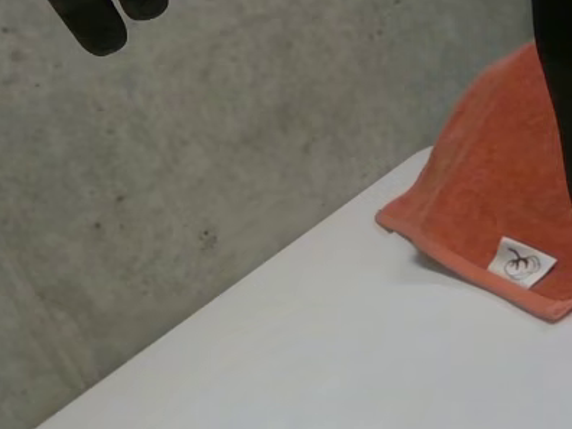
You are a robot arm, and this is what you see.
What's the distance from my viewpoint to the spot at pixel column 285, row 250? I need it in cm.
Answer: around 77.8 centimeters
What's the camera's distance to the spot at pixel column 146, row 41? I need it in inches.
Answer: around 26.7 inches
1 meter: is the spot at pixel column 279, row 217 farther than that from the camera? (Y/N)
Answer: N
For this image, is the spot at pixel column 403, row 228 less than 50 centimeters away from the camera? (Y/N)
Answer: N
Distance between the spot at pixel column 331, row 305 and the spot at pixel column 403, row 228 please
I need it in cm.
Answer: around 14.9 centimeters
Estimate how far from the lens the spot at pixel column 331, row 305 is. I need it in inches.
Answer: around 23.7 inches
